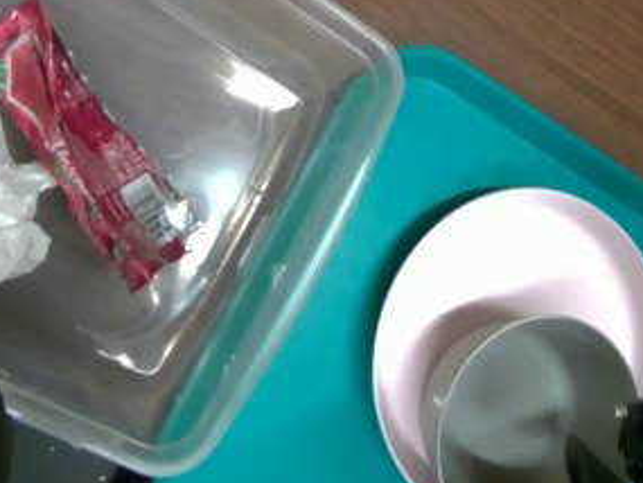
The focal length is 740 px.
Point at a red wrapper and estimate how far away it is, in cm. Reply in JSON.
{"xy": [138, 222], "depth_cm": 32.0}
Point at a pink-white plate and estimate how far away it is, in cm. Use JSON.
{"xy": [524, 258], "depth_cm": 42.0}
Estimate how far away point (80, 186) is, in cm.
31.4
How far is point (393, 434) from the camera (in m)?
0.375
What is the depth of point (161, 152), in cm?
36.0
